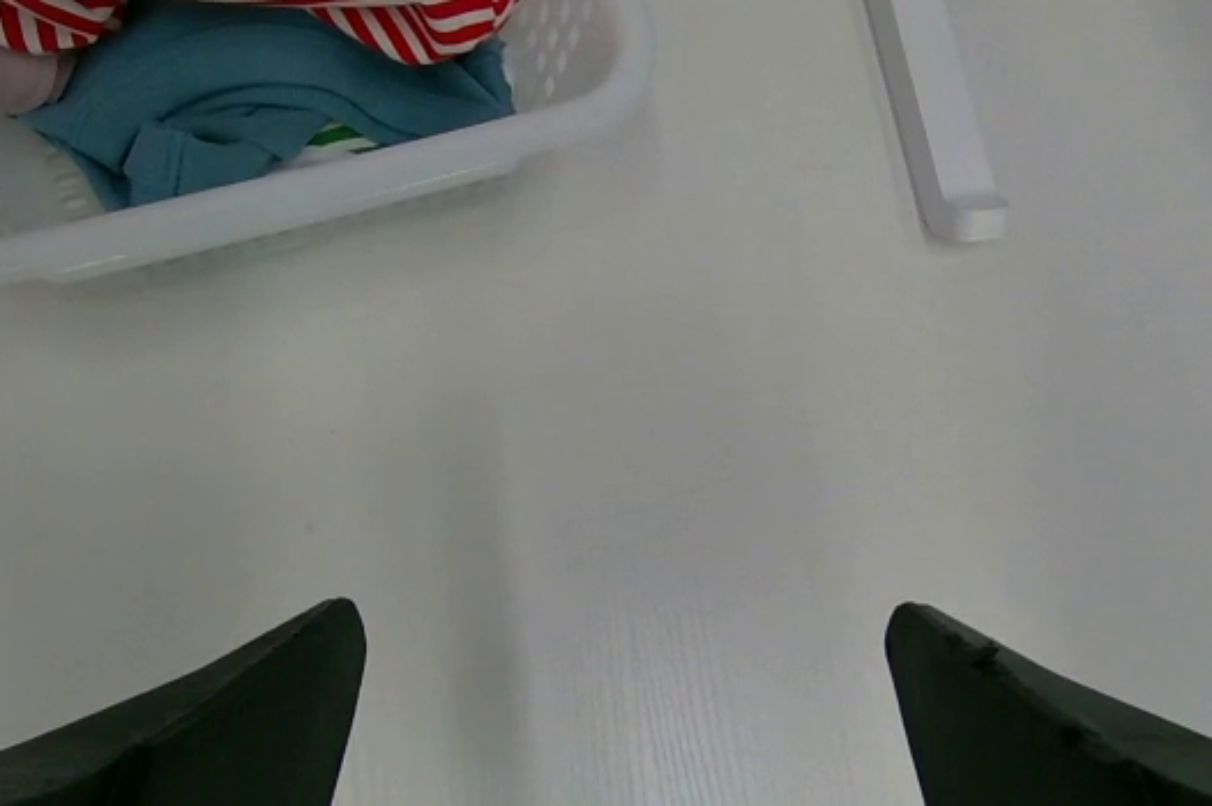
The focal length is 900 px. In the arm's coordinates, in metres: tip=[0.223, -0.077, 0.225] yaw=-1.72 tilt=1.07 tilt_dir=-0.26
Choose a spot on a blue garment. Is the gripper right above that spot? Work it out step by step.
Blue garment: pixel (208, 93)
Spot straight below the gripper: (531, 662)
Error right in the picture ~ -0.123 m
Error up in the picture ~ 0.190 m
Picture right, in the arm's axes = (cos(yaw), sin(yaw)) = (cos(-1.72), sin(-1.72)) = (-0.149, -0.989)
Picture up, in the arm's axes = (-sin(yaw), cos(yaw)) = (0.989, -0.149)
Move = error right * picture right + error up * picture up = -0.123 * (-0.149, -0.989) + 0.190 * (0.989, -0.149) = (0.206, 0.093) m
Goal = tip + move = (0.223, -0.077) + (0.206, 0.093) = (0.429, 0.016) m
Distance to move = sqrt(0.206**2 + 0.093**2) = 0.226 m
Lined up (within 0.02 m)? 0.226 >= 0.02, so no
